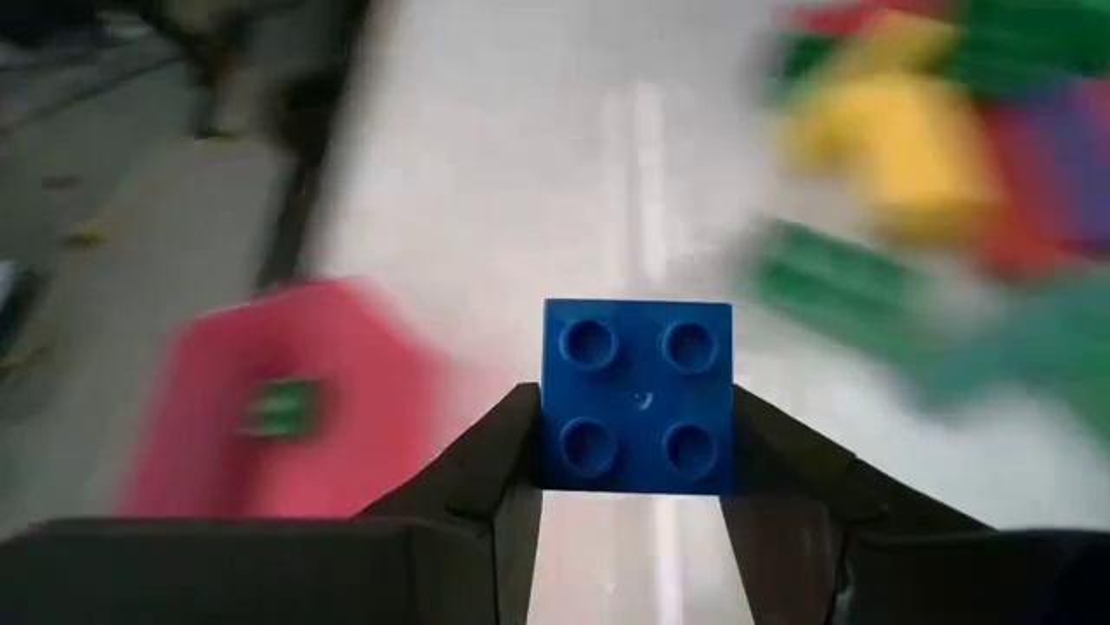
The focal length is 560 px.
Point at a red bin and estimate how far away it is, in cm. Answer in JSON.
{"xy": [280, 417], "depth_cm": 30.3}
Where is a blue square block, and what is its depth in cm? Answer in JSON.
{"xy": [637, 398], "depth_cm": 9.3}
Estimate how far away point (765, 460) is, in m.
0.08
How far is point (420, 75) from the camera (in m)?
0.42
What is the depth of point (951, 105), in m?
0.21
